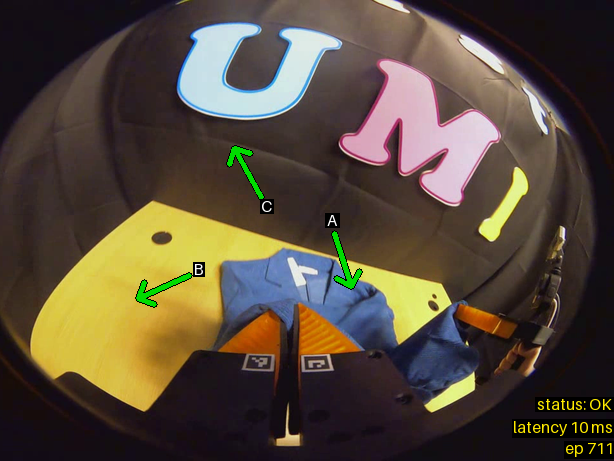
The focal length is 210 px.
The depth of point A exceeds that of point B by 0.229 metres.
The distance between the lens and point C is 0.401 metres.
